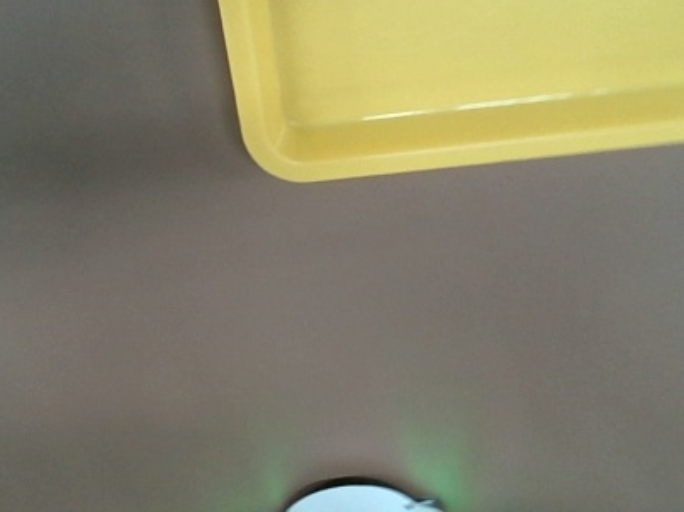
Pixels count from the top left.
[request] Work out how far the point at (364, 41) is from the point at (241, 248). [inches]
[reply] 6 in
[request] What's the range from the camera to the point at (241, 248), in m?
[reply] 0.47 m
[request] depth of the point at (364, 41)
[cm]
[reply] 39 cm
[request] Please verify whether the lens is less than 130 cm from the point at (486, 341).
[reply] yes
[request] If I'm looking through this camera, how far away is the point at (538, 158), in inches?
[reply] 17 in
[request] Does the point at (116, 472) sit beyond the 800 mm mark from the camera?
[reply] no
